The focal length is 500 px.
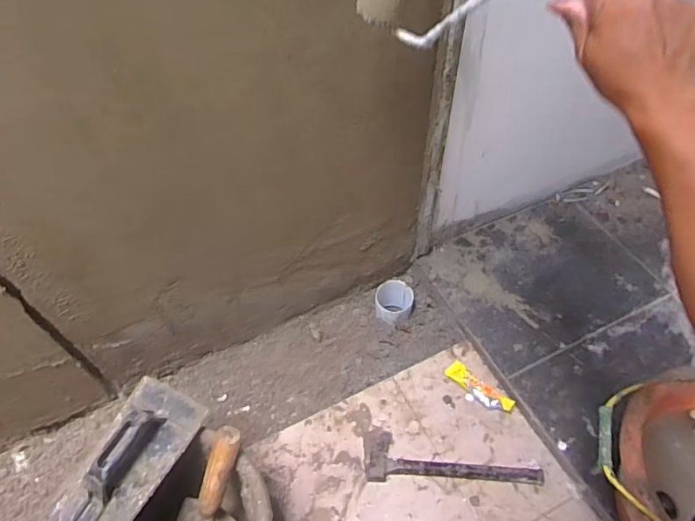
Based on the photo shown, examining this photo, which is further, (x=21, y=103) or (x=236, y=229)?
(x=236, y=229)

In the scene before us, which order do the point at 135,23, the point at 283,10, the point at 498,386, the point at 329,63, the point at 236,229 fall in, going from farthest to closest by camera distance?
the point at 498,386 → the point at 236,229 → the point at 329,63 → the point at 283,10 → the point at 135,23

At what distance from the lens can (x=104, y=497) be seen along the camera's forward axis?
0.593 m

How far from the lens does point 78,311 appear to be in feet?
2.385

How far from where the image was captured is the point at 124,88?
0.521 m

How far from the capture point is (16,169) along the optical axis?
0.537 m

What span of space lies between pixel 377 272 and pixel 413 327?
0.437ft

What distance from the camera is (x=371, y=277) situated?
1.041 meters

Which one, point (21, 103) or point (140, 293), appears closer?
point (21, 103)

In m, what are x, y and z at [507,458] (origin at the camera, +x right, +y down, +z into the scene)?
(0.257, 0.320, 0.817)

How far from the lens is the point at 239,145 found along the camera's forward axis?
25.61 inches

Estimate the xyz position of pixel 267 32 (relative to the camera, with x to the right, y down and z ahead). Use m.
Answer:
(-0.088, -0.250, 0.551)

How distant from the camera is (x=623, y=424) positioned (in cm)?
64.3

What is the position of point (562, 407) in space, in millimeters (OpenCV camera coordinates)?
(358, 245, 849)

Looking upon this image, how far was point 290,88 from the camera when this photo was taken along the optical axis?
617mm

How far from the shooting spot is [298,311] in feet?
3.343

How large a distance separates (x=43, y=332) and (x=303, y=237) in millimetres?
410

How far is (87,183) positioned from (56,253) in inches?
4.60

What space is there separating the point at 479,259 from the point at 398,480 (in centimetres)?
45.9

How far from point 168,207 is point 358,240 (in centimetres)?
35.9

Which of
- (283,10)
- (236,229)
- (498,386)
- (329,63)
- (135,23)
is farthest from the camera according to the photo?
(498,386)

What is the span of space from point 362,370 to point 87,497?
1.661 feet
